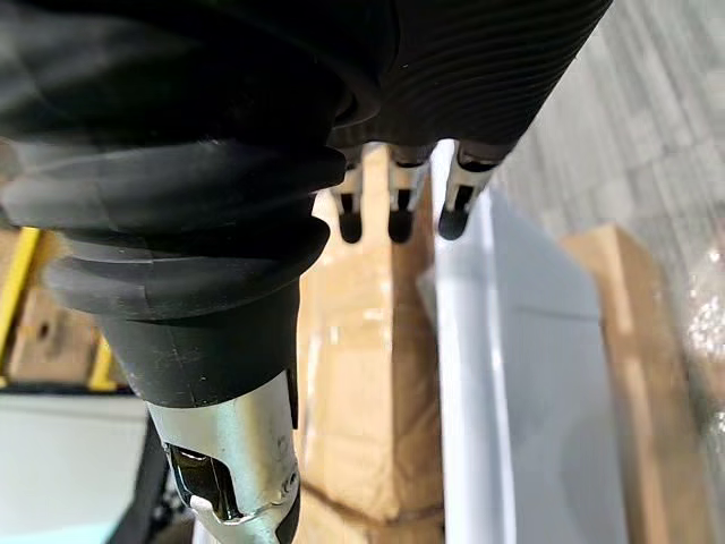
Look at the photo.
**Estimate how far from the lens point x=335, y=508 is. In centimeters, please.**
approx. 22.1 cm

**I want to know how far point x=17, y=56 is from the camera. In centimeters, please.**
approx. 3.5 cm

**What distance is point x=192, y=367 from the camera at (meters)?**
approx. 0.061 m

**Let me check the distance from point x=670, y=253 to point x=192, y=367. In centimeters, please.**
approx. 61.2 cm

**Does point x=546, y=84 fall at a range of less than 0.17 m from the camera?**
yes

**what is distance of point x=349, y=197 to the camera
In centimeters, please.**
approx. 14.3 cm

